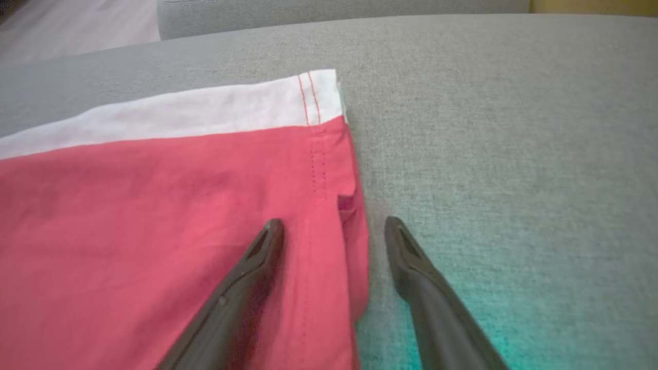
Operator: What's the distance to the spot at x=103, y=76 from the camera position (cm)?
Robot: It's about 20.3 centimetres away.
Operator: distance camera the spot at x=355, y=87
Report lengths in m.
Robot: About 0.157 metres.
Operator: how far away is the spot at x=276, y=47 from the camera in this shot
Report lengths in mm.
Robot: Estimated at 187 millimetres.
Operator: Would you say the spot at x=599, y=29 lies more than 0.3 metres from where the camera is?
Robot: nope
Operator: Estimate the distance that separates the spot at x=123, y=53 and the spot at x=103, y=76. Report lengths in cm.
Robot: Estimated: 3.5 centimetres.
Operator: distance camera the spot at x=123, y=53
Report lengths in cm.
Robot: The camera is 22.0 centimetres from the spot at x=123, y=53.
